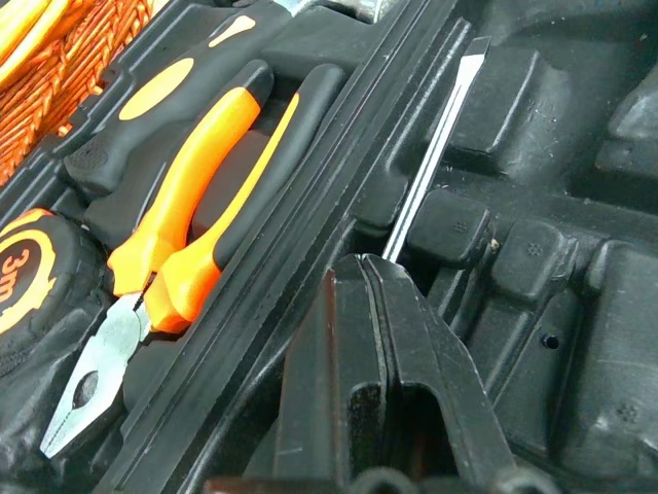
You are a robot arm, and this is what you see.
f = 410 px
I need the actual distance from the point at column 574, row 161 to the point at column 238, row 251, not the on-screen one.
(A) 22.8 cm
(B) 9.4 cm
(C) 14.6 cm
B
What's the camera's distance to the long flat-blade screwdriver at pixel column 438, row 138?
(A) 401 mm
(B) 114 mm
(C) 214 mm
B
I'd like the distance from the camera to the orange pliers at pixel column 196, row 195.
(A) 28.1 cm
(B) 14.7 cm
B
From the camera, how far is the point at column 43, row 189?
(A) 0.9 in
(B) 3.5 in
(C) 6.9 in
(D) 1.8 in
C
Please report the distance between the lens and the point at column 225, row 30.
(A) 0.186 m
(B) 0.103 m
A
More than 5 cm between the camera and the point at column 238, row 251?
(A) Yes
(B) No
A
